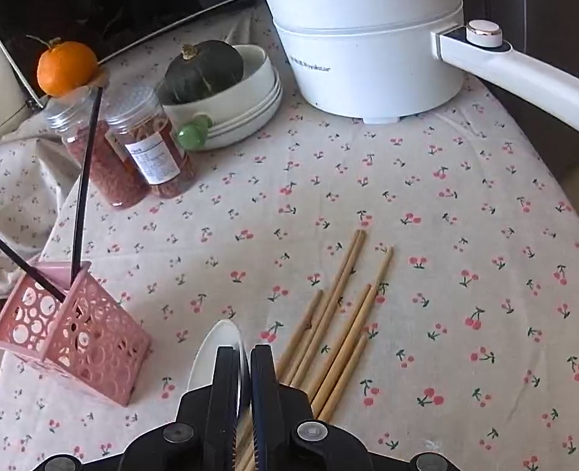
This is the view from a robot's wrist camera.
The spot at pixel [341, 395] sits 23 centimeters from the camera.
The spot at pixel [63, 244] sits 41 centimeters from the camera.
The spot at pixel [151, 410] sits 25 centimeters from the camera.
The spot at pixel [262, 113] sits 43 centimeters from the camera.
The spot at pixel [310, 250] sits 32 centimeters from the camera.
